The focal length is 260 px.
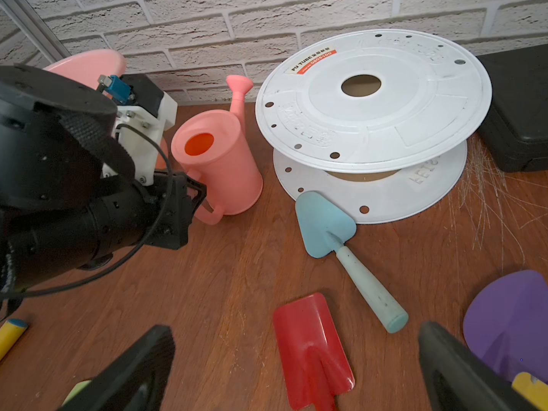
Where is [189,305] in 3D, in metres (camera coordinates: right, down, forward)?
(-0.109, 0.122, 0.358)

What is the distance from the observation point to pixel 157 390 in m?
0.093

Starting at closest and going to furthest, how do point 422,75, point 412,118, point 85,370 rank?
1. point 412,118
2. point 422,75
3. point 85,370

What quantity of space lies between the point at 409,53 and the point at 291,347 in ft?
1.305

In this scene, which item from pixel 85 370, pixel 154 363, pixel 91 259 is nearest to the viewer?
pixel 154 363

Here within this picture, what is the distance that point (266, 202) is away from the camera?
41.2 cm

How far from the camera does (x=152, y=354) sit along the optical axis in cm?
9.0

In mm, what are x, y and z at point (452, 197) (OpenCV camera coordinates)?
(240, -10, 323)

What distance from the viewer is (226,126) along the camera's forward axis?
13.47 inches

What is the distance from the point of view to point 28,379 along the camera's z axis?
0.368 meters

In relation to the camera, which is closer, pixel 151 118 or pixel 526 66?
pixel 151 118

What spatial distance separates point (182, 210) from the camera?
0.847 ft

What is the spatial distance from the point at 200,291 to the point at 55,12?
0.579m

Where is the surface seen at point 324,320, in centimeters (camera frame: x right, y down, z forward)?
(5.7, 11.7, 28.4)

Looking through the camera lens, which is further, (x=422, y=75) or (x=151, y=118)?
(x=422, y=75)

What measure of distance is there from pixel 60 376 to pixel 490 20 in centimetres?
77.0

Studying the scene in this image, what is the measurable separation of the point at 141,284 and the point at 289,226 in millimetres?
228

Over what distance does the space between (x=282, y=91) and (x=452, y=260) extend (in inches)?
12.21

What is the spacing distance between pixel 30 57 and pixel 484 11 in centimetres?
88.6

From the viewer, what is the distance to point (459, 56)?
1.044 feet

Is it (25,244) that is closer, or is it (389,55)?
(25,244)

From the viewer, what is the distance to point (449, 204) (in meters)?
0.320

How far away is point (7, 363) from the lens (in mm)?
391
